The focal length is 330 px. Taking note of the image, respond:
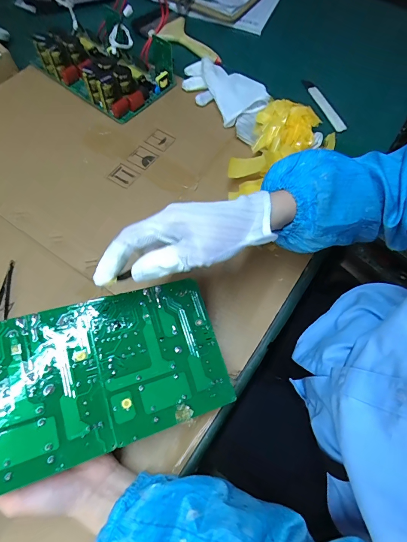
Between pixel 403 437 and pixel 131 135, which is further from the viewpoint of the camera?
pixel 131 135

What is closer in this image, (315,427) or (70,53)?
(315,427)

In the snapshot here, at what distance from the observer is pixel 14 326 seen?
0.302 metres

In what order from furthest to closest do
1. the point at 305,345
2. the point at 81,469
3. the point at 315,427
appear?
the point at 305,345
the point at 315,427
the point at 81,469

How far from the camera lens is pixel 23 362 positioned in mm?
293

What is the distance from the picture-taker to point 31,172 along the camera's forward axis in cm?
49.3

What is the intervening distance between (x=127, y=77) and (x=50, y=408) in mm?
494

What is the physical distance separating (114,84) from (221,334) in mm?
434

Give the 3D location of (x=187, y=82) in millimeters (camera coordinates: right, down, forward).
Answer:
(-28, -338, 584)

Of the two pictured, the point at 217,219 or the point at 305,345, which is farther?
the point at 305,345

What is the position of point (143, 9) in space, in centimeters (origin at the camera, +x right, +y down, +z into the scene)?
(-13.1, -57.1, 71.3)

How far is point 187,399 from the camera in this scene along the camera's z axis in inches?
12.52

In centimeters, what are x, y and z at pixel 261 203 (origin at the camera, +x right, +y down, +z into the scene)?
(5.2, -6.1, 29.2)

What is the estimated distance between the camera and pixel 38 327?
30.6 cm

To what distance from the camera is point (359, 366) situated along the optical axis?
0.326m

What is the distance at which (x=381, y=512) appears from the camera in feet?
0.764

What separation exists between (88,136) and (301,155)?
359 mm

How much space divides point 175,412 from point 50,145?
448 millimetres

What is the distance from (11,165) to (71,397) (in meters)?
0.382

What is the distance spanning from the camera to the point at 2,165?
496 millimetres

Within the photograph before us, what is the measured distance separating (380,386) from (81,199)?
0.441 meters

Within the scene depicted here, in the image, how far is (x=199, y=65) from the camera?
0.575 meters

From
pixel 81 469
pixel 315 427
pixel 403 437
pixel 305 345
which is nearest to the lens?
pixel 403 437
